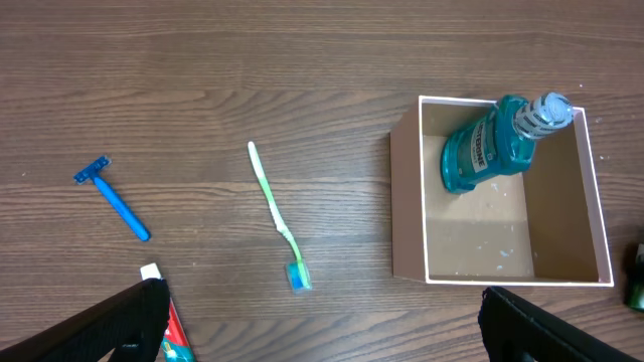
> Which side of the toothpaste tube, right or left from the camera's view, can a gripper come in from sideways with no risk of bumping the Listerine bottle at (488, 150)?
left
> Numbering them 1 and 2 from the right in this photo, which gets number 1, the Listerine bottle at (488, 150) or the toothpaste tube?
the Listerine bottle
> If the image is revealed gradually from the bottom up, which of the Listerine bottle at (488, 150) or the toothpaste tube appears last?
the Listerine bottle
